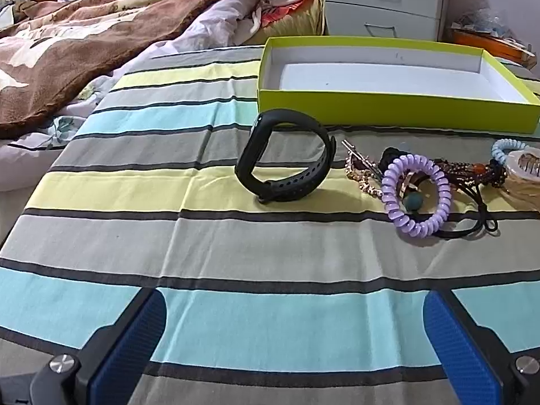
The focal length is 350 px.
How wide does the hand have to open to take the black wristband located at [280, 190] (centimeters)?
5.3 cm
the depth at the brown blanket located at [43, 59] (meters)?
0.625 m
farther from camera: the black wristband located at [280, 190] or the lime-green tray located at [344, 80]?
The lime-green tray
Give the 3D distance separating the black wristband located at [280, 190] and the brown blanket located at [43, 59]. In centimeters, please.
76.7 cm
